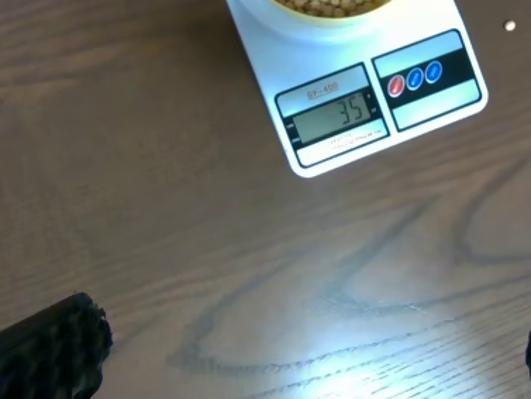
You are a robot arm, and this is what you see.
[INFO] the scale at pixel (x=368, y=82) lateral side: right
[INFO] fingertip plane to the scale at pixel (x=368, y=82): 24.3 cm
